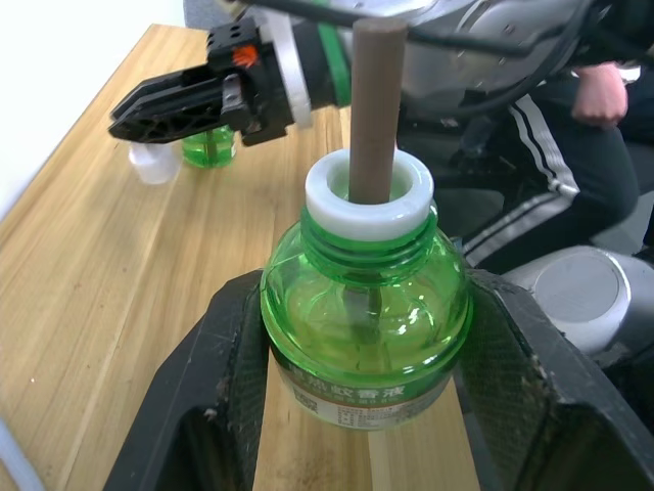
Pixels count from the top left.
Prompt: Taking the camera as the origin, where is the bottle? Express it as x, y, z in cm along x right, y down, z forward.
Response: [0.8, 1.0, 7.1]

